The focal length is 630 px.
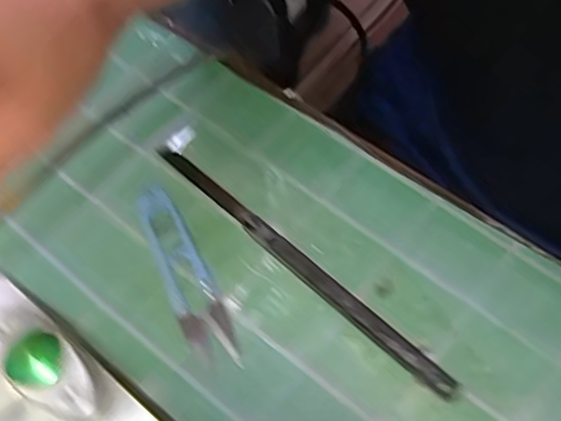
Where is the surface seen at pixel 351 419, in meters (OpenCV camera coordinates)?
(0.033, 0.098, 0.295)

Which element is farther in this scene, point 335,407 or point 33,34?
point 335,407

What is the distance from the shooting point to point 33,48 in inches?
8.69

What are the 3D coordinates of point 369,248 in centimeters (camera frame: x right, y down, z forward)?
(4.7, 2.0, 33.3)

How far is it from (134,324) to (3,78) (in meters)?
0.148

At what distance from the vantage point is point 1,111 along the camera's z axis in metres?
0.214

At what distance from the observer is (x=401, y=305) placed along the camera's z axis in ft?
1.039

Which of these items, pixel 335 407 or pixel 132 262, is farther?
pixel 132 262

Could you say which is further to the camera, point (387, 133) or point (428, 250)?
point (387, 133)

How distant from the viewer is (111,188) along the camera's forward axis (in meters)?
0.349

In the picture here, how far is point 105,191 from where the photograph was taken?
348 mm

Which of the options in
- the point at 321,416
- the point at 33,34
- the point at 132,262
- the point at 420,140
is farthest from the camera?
the point at 420,140

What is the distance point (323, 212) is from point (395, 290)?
5.8cm

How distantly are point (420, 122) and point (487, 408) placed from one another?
234 millimetres

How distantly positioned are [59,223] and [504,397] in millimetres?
240

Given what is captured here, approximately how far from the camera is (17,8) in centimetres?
21.9

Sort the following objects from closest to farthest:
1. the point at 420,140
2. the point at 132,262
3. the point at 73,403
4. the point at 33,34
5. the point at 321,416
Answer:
the point at 33,34 < the point at 73,403 < the point at 321,416 < the point at 132,262 < the point at 420,140

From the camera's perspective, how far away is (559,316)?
1.020ft

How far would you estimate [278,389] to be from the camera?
30.4 centimetres

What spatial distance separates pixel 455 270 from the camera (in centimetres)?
32.8

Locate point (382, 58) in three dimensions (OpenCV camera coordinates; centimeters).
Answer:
(7.7, -11.4, 47.6)

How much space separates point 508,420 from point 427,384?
0.039 metres
